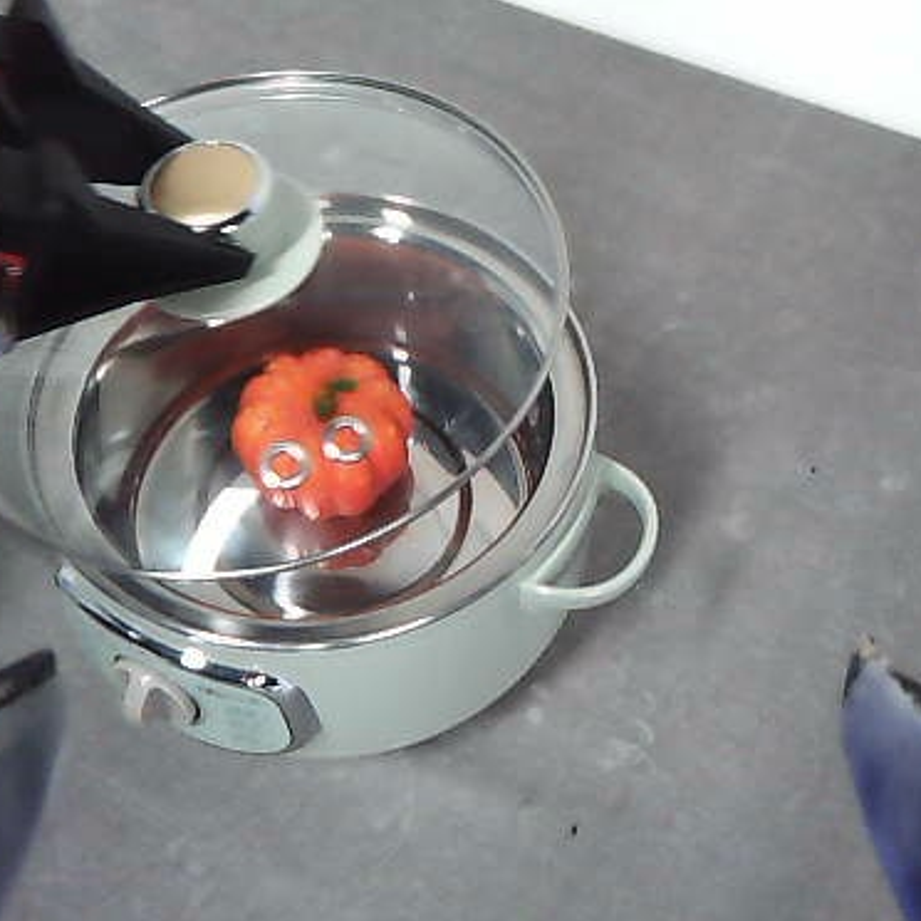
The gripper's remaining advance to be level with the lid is 15.9 inches.
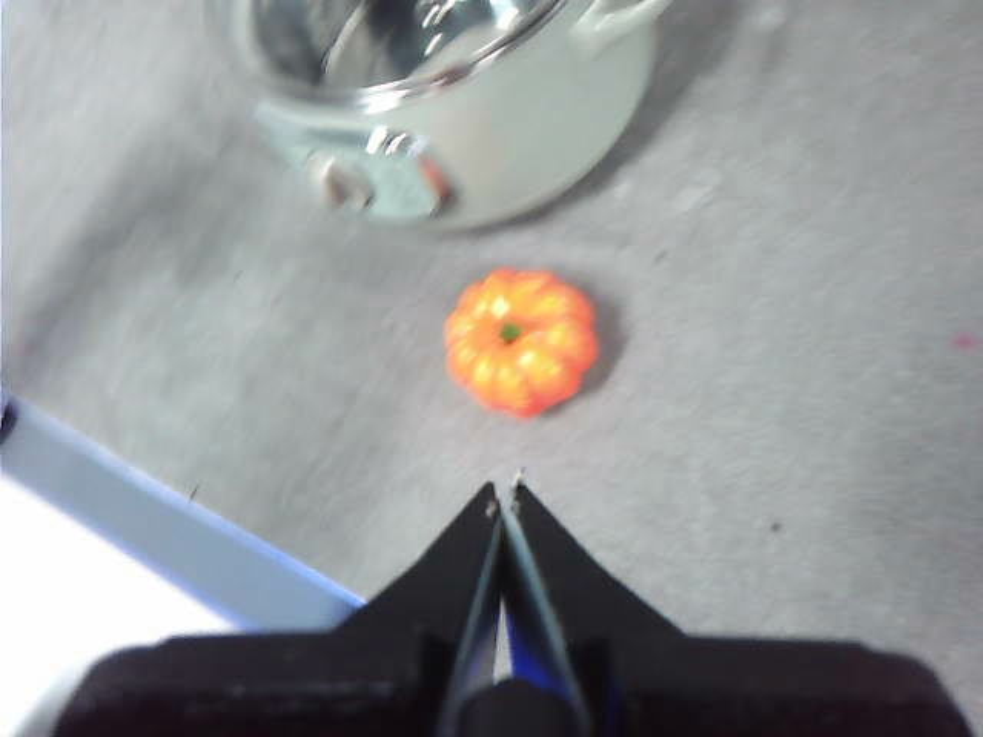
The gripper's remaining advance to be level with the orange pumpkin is 8.9 inches.
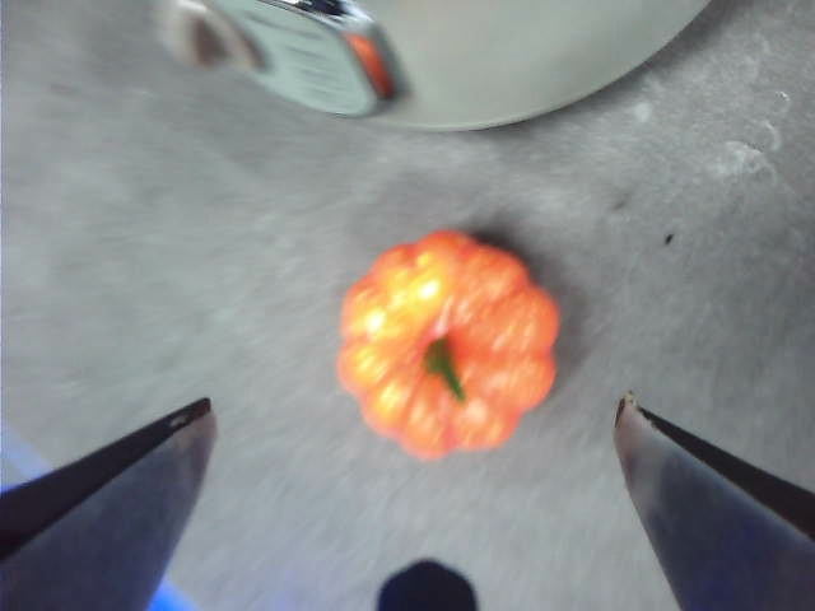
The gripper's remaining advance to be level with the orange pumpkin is 2.6 inches.
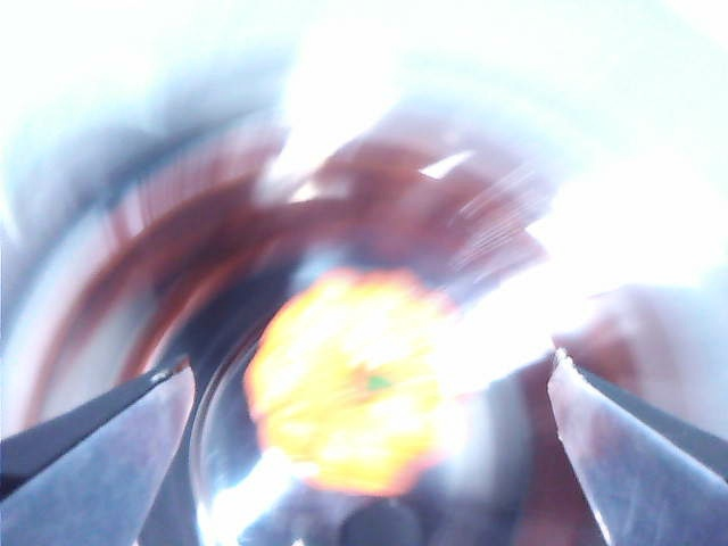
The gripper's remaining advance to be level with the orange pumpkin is 1.4 inches.
